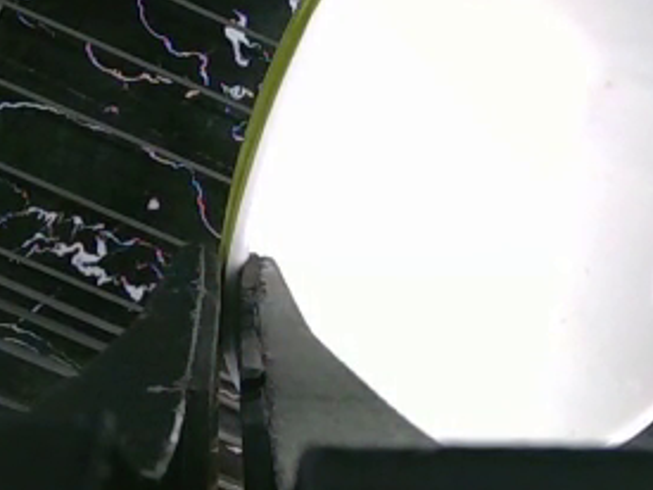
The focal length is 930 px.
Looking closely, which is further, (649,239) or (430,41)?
(649,239)

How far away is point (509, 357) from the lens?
0.172 meters

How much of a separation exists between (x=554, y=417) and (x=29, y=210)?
0.261m

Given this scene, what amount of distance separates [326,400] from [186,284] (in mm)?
40

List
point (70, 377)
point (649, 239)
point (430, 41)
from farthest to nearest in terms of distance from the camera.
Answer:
point (649, 239), point (430, 41), point (70, 377)

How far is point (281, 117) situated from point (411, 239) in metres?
0.035

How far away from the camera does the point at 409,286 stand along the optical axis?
6.17 inches

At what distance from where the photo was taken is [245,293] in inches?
5.05

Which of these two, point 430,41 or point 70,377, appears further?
point 430,41

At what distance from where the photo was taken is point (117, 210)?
1.258 feet

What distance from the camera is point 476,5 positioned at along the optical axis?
5.42 inches

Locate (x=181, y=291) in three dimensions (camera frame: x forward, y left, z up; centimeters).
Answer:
(11.9, 1.9, -0.6)

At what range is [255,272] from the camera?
0.134 metres

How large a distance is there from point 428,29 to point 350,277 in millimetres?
41

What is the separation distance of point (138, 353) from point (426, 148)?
6.6 cm

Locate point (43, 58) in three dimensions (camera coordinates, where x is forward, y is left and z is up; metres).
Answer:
(0.377, 0.119, 0.078)

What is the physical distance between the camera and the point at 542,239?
0.166 m

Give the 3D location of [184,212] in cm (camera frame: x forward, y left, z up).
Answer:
(38.9, 6.0, 1.4)

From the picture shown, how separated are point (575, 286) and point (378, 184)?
4.8 centimetres

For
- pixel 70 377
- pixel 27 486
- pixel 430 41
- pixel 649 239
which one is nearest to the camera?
pixel 27 486

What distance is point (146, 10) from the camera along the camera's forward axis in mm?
386

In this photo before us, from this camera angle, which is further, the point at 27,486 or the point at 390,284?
the point at 390,284

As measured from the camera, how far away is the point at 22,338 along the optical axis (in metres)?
0.375
